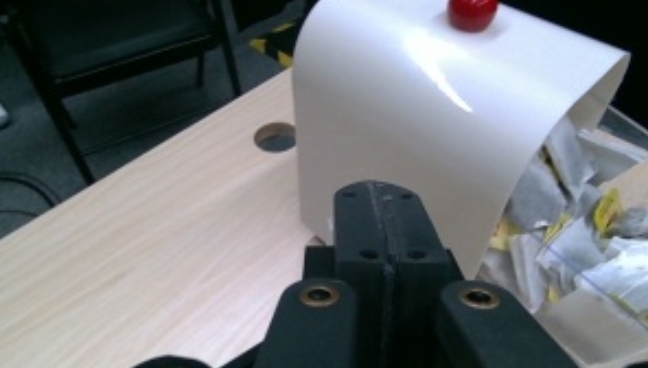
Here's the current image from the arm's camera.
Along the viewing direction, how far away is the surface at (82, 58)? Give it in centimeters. 103.6 centimeters.
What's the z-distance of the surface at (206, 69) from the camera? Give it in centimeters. 169.7 centimeters.
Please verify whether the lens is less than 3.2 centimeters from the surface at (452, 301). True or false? False.
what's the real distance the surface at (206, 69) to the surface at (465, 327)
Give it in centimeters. 173.9 centimeters.
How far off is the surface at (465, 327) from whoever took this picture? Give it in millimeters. 67 millimeters.
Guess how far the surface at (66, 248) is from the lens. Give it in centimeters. 42.3 centimeters.
